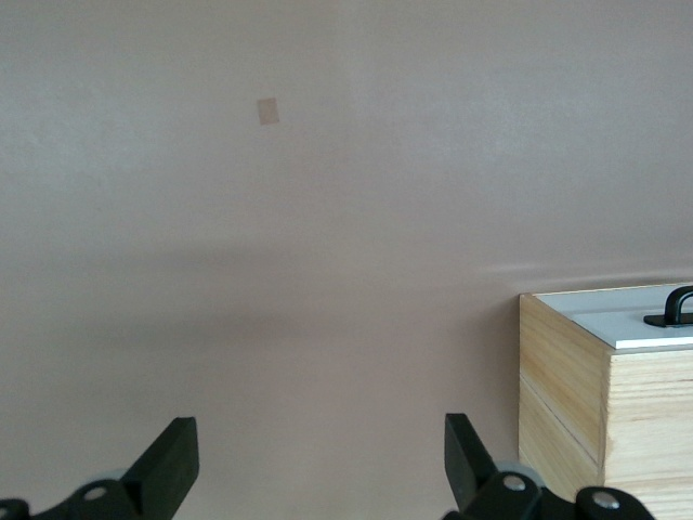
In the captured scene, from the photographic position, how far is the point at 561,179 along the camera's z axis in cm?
53.4

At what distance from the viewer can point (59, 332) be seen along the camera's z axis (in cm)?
57.5

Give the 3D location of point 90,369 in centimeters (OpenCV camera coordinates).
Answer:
(-36.6, 14.8, 58.6)

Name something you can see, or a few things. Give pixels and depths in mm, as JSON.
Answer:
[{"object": "box", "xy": [585, 397], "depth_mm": 420}]

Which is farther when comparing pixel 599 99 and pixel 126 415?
pixel 126 415

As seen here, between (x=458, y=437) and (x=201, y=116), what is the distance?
0.50 metres

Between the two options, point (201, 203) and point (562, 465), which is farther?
point (201, 203)

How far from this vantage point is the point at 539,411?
52.6 cm

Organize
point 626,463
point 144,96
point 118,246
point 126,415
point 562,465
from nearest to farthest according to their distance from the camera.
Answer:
point 626,463
point 562,465
point 144,96
point 118,246
point 126,415

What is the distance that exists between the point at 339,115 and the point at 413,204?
5.67 inches

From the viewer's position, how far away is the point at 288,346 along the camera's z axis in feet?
1.90

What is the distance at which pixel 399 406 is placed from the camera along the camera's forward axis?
59.8 centimetres

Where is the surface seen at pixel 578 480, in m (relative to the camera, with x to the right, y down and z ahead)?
(0.242, 0.228, 0.440)

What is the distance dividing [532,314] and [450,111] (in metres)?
0.28

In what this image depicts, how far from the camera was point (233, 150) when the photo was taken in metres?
0.53

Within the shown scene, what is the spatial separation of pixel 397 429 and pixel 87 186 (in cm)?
53.4

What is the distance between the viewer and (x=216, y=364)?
0.58 m

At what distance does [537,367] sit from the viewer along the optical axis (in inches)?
20.81
